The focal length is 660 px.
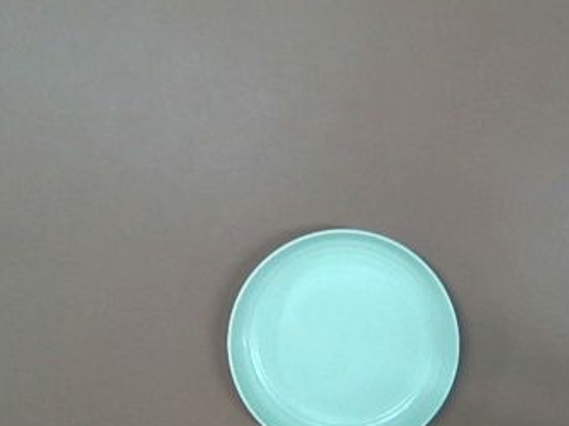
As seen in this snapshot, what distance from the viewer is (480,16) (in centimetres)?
57.0

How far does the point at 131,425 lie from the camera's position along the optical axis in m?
0.605

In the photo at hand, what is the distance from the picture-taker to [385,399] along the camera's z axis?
577mm

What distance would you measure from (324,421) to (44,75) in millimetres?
398

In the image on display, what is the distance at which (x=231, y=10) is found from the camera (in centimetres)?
59.0

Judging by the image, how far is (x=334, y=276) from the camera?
1.908 ft

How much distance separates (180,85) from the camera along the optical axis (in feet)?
1.954

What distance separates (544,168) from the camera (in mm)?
567

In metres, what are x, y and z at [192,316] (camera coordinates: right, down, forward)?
(-0.082, 0.094, 0.598)

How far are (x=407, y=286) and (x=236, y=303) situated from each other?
15.0 centimetres

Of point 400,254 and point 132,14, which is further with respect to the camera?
point 132,14

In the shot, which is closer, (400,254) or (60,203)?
(400,254)

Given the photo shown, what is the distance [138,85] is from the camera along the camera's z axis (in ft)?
1.965

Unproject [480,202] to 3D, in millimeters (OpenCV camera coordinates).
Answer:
(174, -10, 573)

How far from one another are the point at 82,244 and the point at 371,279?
0.262 meters

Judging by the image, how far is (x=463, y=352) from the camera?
57.6 cm

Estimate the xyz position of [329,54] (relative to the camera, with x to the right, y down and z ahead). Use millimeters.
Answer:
(41, -139, 583)

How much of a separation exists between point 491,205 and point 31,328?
43.0cm

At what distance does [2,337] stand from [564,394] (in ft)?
1.684

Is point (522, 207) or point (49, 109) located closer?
point (522, 207)

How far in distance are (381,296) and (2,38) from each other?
40.9 centimetres
